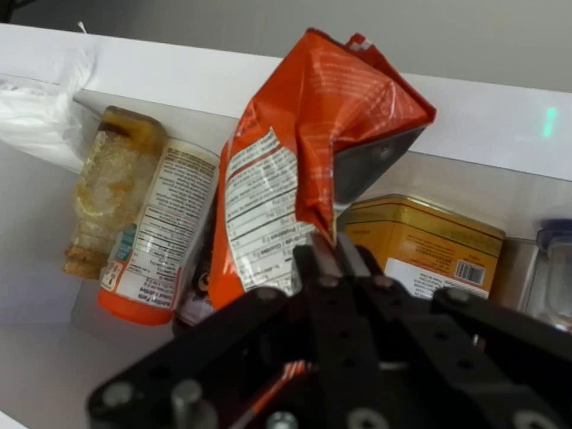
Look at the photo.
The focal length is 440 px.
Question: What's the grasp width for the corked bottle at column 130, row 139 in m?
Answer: 0.046

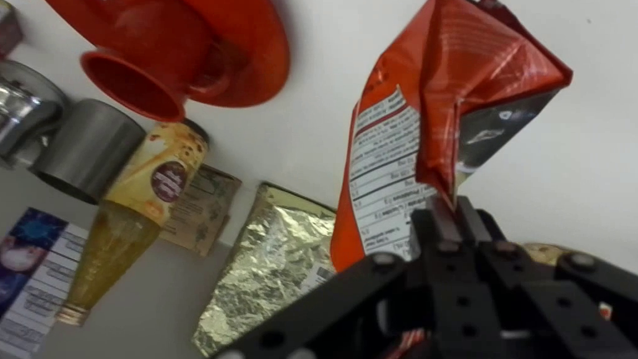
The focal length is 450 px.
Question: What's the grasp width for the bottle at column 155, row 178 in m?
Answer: 0.079

